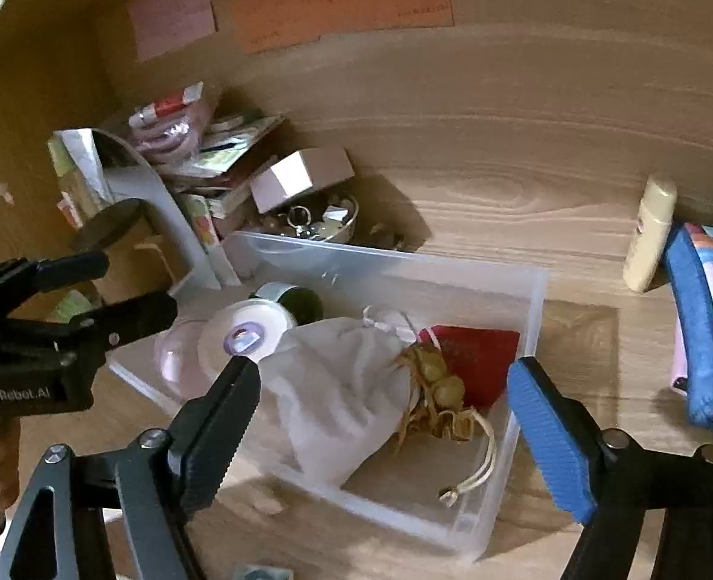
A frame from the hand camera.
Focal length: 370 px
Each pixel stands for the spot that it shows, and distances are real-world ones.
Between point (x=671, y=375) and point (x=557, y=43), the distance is 266 mm.
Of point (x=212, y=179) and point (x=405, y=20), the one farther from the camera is point (x=212, y=179).
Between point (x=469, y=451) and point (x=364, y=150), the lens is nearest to point (x=469, y=451).
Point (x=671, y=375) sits 199 mm from the camera.
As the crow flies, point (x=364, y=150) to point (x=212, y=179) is 145 mm.
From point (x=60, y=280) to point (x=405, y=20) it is 316 mm.
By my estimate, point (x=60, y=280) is 183 mm from the camera.
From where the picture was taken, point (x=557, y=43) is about 205 mm away.
